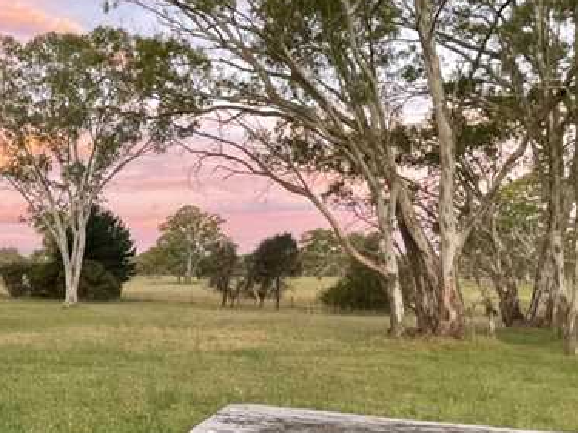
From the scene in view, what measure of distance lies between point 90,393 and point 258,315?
54.0 ft

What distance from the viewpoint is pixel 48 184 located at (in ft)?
71.4

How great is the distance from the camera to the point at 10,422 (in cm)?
435

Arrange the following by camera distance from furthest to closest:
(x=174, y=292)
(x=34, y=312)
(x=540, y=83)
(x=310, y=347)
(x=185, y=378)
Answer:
(x=174, y=292)
(x=34, y=312)
(x=540, y=83)
(x=310, y=347)
(x=185, y=378)

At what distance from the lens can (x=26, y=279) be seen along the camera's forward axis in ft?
95.6

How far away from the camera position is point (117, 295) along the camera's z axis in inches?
1157

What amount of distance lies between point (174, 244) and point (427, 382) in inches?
1888

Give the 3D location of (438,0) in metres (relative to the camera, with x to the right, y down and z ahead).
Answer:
(3.12, -4.93, 13.56)

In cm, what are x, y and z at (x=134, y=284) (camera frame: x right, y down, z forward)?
(-1729, 758, 5579)

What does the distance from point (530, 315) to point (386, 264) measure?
34.6ft

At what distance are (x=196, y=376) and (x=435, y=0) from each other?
35.0ft

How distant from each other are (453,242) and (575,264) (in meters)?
2.69

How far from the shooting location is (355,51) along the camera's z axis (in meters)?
12.7

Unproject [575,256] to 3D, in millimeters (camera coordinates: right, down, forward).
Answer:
(5990, 925, 13932)

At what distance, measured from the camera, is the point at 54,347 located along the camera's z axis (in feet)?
30.8

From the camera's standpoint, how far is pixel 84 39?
18.6 meters

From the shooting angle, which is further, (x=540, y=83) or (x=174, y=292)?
(x=174, y=292)

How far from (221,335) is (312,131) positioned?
6.28m

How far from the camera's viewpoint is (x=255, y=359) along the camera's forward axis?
927 cm

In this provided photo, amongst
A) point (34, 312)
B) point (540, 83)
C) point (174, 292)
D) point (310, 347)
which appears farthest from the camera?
point (174, 292)

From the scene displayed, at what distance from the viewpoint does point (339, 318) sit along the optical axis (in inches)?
905

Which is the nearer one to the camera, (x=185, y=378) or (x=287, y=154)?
(x=185, y=378)
